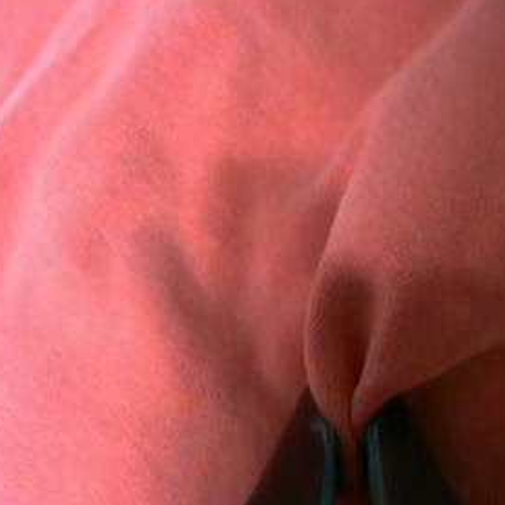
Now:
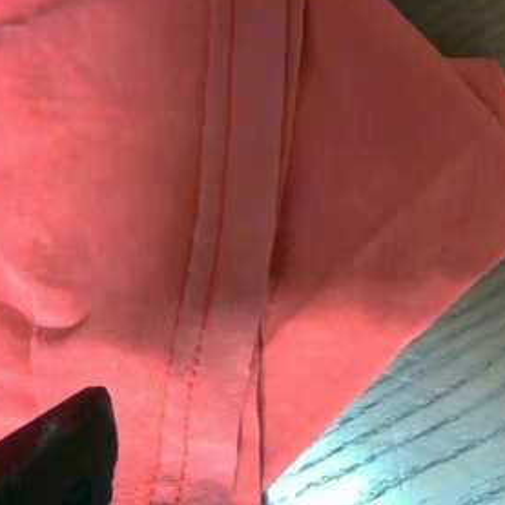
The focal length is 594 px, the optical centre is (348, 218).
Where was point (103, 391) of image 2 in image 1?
on the gripper
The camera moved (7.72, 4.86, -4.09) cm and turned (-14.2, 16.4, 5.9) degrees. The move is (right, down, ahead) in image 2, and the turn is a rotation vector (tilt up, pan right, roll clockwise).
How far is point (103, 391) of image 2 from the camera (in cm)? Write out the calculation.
Match in image 1: it moves with the camera, so can't triangulate
Depth ~ 9.1 cm
